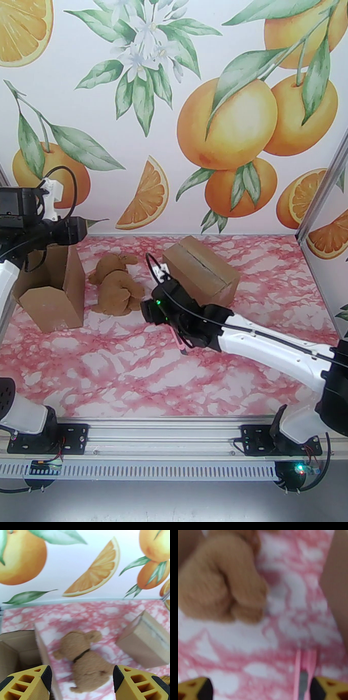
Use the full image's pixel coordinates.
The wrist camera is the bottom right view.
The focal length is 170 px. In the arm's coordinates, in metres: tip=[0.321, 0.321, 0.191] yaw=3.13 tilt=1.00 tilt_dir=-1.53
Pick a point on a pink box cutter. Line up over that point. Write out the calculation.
Pink box cutter: at (302, 693)
Where the gripper would land: (272, 689)
Gap right in the image ≈ 0.050 m
Gap up in the image ≈ -0.009 m
Image right, in the arm's axes = (cos(yaw), sin(yaw)) = (cos(3.13), sin(3.13)) = (-1.000, 0.012)
Image up, in the arm's axes = (-sin(yaw), cos(yaw)) = (-0.012, -1.000)
Move = gap right × image right + gap up × image up = 0.050 × (-1.000, 0.012) + (-0.009) × (-0.012, -1.000) = (-0.050, 0.010) m
New position = tip + move = (0.321, 0.321) + (-0.050, 0.010) = (0.271, 0.331) m
Length of the move = √((-0.050)² + 0.010²) = 0.051 m
Lined up before moving (within 0.02 m)? 0.051 ≥ 0.02, so no
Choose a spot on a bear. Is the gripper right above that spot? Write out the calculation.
Bear: at (220, 582)
Where the gripper would land: (272, 689)
Gap right in the image ≈ -0.057 m
Gap up in the image ≈ 0.122 m
Image right, in the arm's axes = (cos(yaw), sin(yaw)) = (cos(3.13), sin(3.13)) = (-1.000, 0.012)
Image up, in the arm's axes = (-sin(yaw), cos(yaw)) = (-0.012, -1.000)
Move = gap right × image right + gap up × image up = -0.057 × (-1.000, 0.012) + 0.122 × (-0.012, -1.000) = (0.056, -0.123) m
New position = tip + move = (0.321, 0.321) + (0.056, -0.123) = (0.377, 0.198) m
Length of the move = √(0.056² + (-0.123)²) = 0.135 m
Lined up (within 0.02 m)? 0.135 ≥ 0.02, so no
